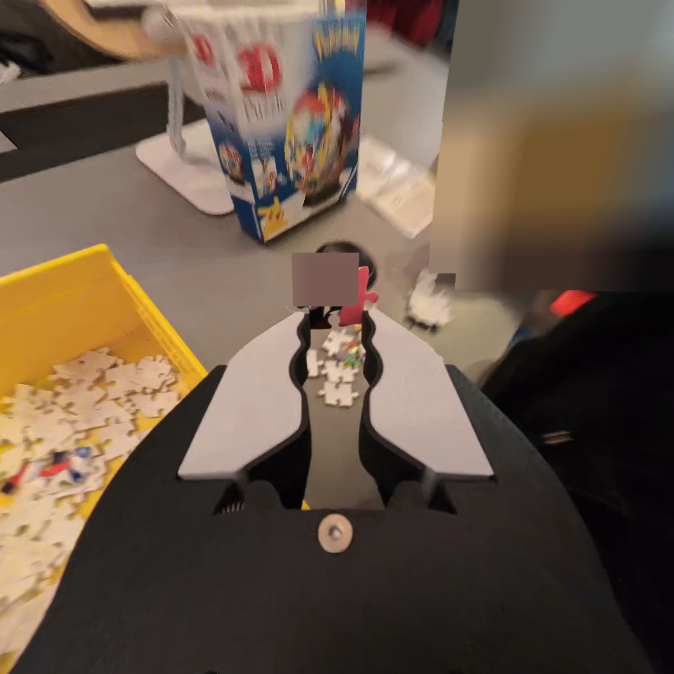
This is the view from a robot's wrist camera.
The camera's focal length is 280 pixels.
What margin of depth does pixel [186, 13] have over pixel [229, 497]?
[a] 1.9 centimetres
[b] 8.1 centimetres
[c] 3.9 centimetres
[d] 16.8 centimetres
[d] 16.8 centimetres
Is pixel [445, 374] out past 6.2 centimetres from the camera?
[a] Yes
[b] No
[a] Yes
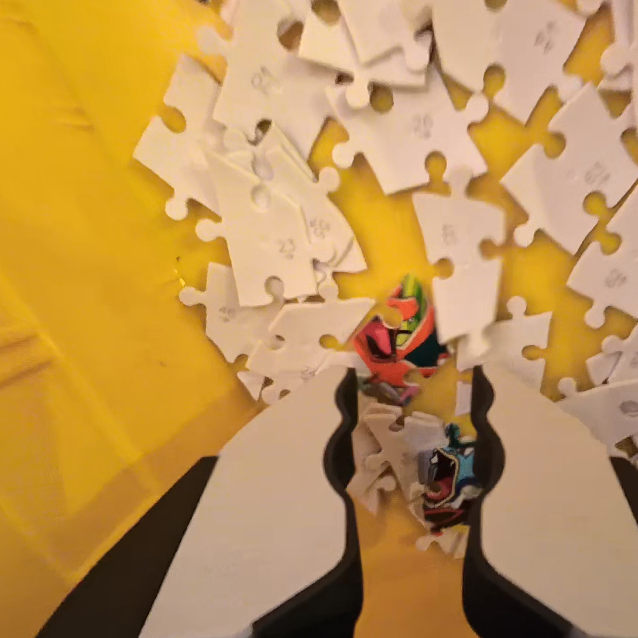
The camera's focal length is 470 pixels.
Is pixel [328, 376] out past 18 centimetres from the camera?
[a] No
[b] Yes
[a] No
